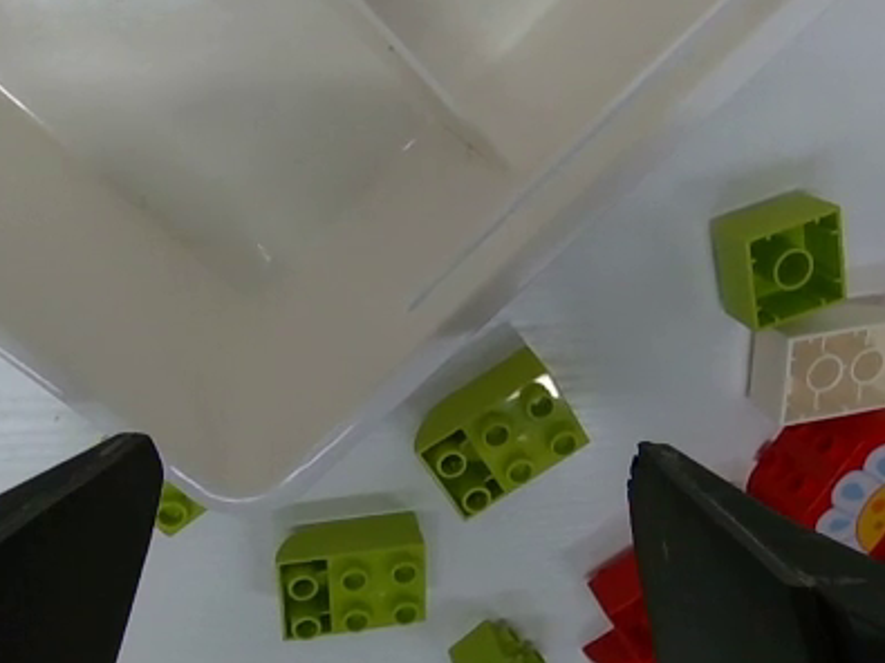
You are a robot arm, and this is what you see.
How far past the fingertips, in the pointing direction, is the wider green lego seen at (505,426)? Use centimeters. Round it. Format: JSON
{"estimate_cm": 7}
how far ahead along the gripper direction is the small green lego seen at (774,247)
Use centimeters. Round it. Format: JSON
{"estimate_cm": 11}
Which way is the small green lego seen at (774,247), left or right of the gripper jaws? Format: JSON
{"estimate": "right"}
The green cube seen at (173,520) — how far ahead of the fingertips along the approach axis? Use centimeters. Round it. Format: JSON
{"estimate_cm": 4}
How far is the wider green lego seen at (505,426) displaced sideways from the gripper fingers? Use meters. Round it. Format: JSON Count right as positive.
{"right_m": 0.03}
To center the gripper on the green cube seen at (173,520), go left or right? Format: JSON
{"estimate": "left"}
